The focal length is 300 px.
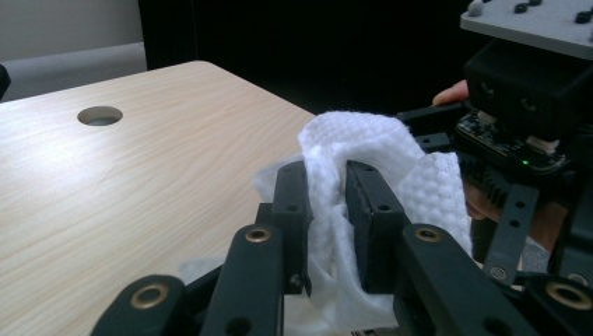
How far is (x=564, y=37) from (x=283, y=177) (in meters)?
0.11

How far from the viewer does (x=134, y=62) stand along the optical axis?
4.592 feet

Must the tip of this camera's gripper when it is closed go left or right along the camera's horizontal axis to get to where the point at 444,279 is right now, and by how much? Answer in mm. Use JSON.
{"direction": "right", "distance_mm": 18}

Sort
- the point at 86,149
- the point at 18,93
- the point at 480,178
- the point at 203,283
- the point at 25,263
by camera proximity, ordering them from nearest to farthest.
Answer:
the point at 203,283 < the point at 480,178 < the point at 25,263 < the point at 86,149 < the point at 18,93

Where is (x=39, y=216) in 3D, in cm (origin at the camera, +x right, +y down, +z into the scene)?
(-22.3, 4.2, 26.2)

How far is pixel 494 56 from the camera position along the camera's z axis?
127 mm

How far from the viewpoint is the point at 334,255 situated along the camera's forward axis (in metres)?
0.09

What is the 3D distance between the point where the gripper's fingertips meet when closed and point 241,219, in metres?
0.21

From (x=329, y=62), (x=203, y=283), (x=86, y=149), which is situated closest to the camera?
(x=203, y=283)

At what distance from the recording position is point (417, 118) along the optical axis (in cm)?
17.3

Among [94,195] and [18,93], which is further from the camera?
[18,93]

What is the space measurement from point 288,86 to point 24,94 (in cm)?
93.3

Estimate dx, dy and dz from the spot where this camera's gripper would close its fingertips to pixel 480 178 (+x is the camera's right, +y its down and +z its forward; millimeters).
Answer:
(85, -2, 42)

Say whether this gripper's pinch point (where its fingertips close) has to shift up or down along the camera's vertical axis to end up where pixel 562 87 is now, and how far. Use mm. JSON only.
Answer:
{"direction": "up", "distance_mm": 37}

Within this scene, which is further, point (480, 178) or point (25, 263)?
point (25, 263)

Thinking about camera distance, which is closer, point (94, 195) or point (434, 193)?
point (434, 193)

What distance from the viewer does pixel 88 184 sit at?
0.981ft

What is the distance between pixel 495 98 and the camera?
0.13 meters

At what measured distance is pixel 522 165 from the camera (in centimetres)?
13.1

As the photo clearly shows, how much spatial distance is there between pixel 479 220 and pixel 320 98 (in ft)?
2.86

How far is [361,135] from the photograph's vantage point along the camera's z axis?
0.10m

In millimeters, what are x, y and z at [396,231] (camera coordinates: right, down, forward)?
(25, 16, 75)

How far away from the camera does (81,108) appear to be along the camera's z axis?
39.0cm

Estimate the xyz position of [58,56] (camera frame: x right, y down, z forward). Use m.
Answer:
(-1.009, -0.471, 1.272)

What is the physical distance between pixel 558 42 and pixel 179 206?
0.30 metres

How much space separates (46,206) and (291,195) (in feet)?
0.95

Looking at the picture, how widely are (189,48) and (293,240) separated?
141.8 centimetres
